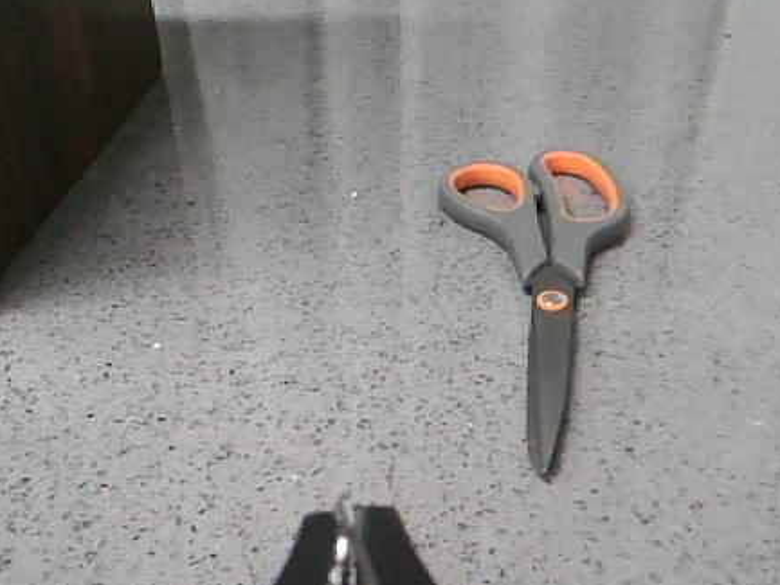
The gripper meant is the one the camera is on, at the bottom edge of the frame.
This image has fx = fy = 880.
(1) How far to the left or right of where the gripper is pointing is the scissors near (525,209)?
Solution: Right: 7.7 cm
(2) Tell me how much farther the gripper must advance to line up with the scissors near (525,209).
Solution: About 26.4 cm
